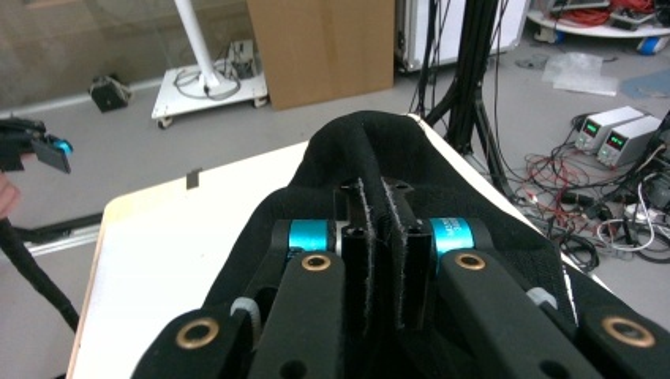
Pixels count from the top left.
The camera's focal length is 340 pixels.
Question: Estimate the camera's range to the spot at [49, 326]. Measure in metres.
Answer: Depth: 1.144 metres.

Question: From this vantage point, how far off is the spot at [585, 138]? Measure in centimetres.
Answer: I'd estimate 148.0 centimetres.

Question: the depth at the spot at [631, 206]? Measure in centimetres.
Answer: That's 123.1 centimetres.

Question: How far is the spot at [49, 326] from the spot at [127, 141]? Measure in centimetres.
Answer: It comes to 111.8 centimetres.

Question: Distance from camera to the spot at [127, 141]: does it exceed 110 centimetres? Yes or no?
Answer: Yes.

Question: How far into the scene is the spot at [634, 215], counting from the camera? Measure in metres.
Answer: 1.202 metres from the camera.

